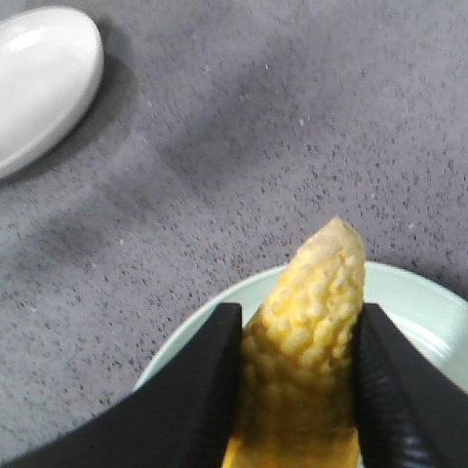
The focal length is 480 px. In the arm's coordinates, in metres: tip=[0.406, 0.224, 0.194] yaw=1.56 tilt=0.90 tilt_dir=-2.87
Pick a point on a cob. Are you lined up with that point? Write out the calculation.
Cob: pixel (294, 416)
Where the gripper would land if lowered straight down: (383, 405)
Error right in the image ≈ 0.005 m (measured in the arm's xy plane; from this camera angle, the point appears left of the landing spot)
Error up in the image ≈ -0.020 m
Image right, in the arm's axes = (cos(yaw), sin(yaw)) = (cos(1.56), sin(1.56)) = (0.011, 1.000)
Image up, in the arm's axes = (-sin(yaw), cos(yaw)) = (-1.000, 0.011)
Move = error right × image right + error up × image up = 0.005 × (0.011, 1.000) + (-0.020) × (-1.000, 0.011) = (0.020, 0.005) m
Goal = tip + move = (0.406, 0.224) + (0.020, 0.005) = (0.426, 0.229) m
Distance to move = √(0.020² + 0.005²) = 0.021 m
Lined up (within 0.02 m)? 0.021 ≥ 0.02, so no
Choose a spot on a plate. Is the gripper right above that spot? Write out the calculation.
Plate: pixel (457, 338)
Where the gripper would land if lowered straight down: (383, 405)
Error right in the image ≈ 0.038 m
Error up in the image ≈ 0.024 m
Image right, in the arm's axes = (cos(yaw), sin(yaw)) = (cos(1.56), sin(1.56)) = (0.011, 1.000)
Image up, in the arm's axes = (-sin(yaw), cos(yaw)) = (-1.000, 0.011)
Move = error right × image right + error up × image up = 0.038 × (0.011, 1.000) + 0.024 × (-1.000, 0.011) = (-0.024, 0.038) m
Goal = tip + move = (0.406, 0.224) + (-0.024, 0.038) = (0.382, 0.262) m
Distance to move = √((-0.024)² + 0.038²) = 0.045 m
Lined up (within 0.02 m)? 0.045 ≥ 0.02, so no
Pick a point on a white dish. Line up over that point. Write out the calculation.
White dish: pixel (45, 51)
Where the gripper would land if lowered straight down: (383, 405)
Error right in the image ≈ -0.284 m
Error up in the image ≈ 0.310 m
Image right, in the arm's axes = (cos(yaw), sin(yaw)) = (cos(1.56), sin(1.56)) = (0.011, 1.000)
Image up, in the arm's axes = (-sin(yaw), cos(yaw)) = (-1.000, 0.011)
Move = error right × image right + error up × image up = -0.284 × (0.011, 1.000) + 0.310 × (-1.000, 0.011) = (-0.313, -0.281) m
Goal = tip + move = (0.406, 0.224) + (-0.313, -0.281) = (0.093, -0.057) m
Distance to move = √((-0.313)² + (-0.281)²) = 0.421 m
Lined up to begin with (within 0.02 m)? 0.421 ≥ 0.02, so no
